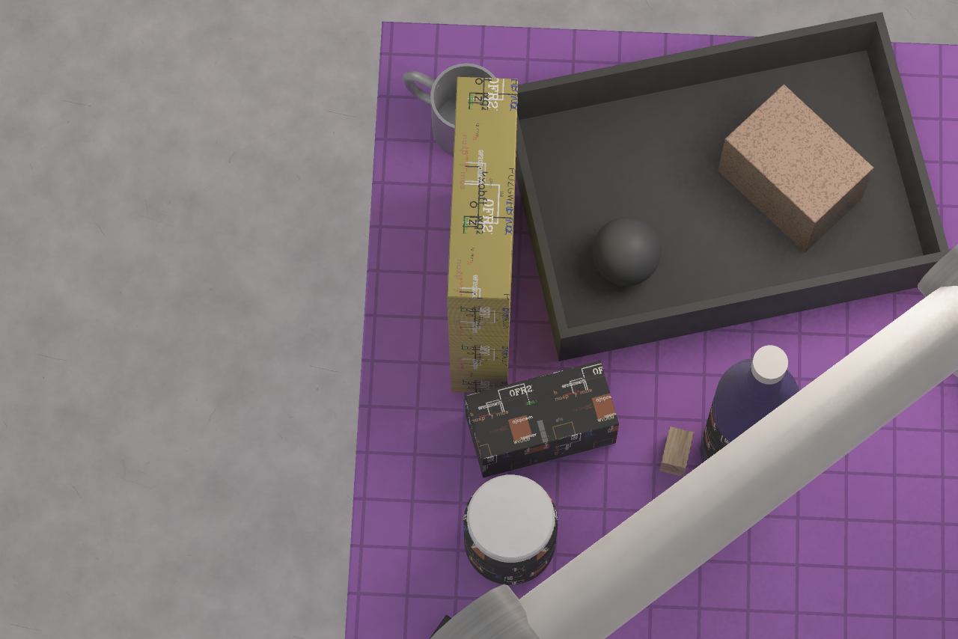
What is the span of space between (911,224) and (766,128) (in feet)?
0.607

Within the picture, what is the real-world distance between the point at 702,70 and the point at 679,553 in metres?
0.792

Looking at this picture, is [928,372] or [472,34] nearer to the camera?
[928,372]

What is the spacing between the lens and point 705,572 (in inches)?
103.18

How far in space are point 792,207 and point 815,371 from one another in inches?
6.40

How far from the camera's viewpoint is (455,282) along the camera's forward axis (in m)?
2.393

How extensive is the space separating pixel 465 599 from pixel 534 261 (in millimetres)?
343

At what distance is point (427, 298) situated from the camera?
2.703 m

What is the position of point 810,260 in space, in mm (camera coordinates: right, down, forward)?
(324, -58, 2710)

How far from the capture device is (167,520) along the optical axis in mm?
3591

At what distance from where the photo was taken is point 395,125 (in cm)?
275.7

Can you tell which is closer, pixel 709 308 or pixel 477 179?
pixel 477 179

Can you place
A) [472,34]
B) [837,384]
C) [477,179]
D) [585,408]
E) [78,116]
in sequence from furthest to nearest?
[78,116] > [472,34] > [585,408] > [477,179] > [837,384]

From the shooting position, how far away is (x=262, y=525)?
3.588 metres

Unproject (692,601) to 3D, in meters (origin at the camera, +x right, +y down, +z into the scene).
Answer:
(0.201, 0.266, 2.612)

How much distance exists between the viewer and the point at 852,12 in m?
3.802

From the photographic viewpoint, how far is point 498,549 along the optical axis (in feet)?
8.284
